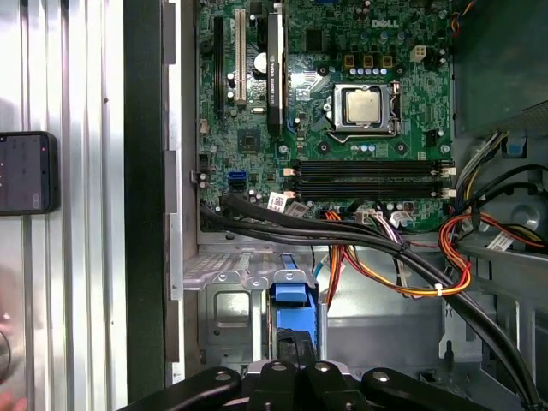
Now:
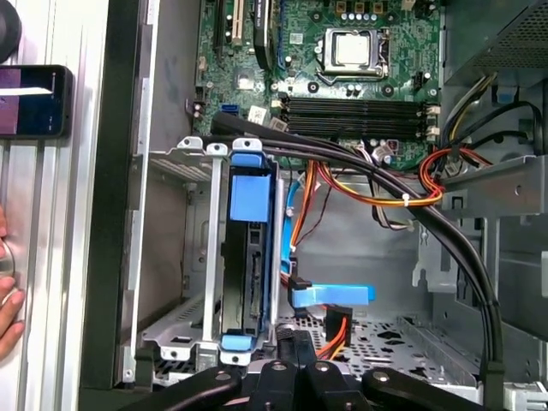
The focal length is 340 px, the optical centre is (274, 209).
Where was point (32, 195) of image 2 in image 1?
[23, 274]
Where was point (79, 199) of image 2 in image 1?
[76, 275]
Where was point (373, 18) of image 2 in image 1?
[383, 72]
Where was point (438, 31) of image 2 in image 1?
[448, 82]
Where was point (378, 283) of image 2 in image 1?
[396, 342]
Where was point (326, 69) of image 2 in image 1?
[337, 128]
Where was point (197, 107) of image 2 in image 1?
[202, 176]
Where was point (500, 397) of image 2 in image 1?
out of view
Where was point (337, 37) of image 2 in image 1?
[347, 93]
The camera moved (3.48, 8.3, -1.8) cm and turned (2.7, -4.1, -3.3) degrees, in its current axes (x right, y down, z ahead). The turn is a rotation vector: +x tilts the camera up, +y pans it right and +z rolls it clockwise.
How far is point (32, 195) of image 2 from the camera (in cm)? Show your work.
Same point in image 1: (23, 274)
Lens distortion: small
With the camera's turn undone = (23, 274) rotated by (-2.7, 4.1, 3.3) degrees = (53, 274)
Parallax in y = 274 − 195 = 79 px
Pixels from centre = 274 − 209 = 65 px
Depth = (focal length × move down − pixels from centre × move ahead) ÷ parallax = (340 × 8.3 − 65 × (-1.8)) ÷ 79 = (2822 − (-117)) ÷ 79 = 2939 ÷ 79 = 37.2 cm
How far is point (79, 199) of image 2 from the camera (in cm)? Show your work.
Same point in image 1: (76, 275)
Lens distortion: small
With the camera's turn undone = (76, 275) rotated by (-2.7, 4.1, 3.3) degrees = (102, 278)
Parallax in y = 278 − 199 = 79 px
Pixels from centre = 278 − 209 = 69 px
Depth = (focal length × move down − pixels from centre × move ahead) ÷ parallax = (340 × 8.3 − 69 × (-1.8)) ÷ 79 = (2822 − (-124.2)) ÷ 79 = 2946.2 ÷ 79 = 37.3 cm
